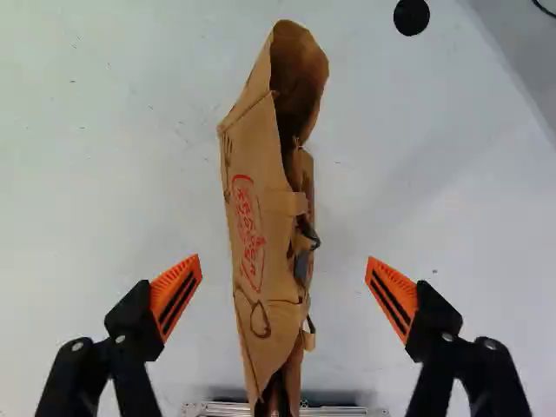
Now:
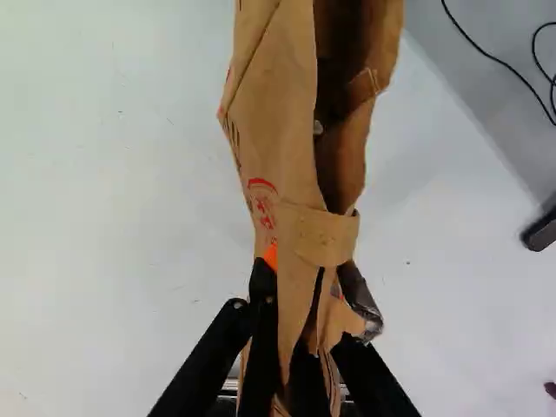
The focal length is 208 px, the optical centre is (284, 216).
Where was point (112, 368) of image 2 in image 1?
hidden
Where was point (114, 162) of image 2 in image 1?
[67, 147]
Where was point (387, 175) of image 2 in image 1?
[416, 163]
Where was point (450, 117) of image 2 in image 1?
[498, 89]
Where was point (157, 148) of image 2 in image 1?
[120, 128]
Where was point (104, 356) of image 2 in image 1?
hidden
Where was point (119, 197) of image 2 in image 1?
[77, 192]
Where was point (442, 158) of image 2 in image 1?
[486, 142]
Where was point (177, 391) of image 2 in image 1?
on the gripper
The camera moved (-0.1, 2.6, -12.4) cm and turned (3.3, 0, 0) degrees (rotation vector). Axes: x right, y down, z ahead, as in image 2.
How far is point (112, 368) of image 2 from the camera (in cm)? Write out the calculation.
Same point in image 1: hidden, so can't triangulate
Depth by eye ≈ 69.1 cm
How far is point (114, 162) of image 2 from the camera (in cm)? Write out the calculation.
Same point in image 1: (67, 147)
Lens distortion: too large to triangulate
Depth by eye ≈ 58.3 cm
